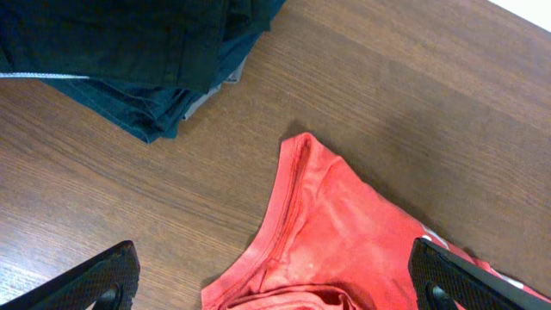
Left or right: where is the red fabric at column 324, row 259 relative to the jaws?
Right.

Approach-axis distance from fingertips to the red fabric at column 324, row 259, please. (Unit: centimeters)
15.0 centimeters.

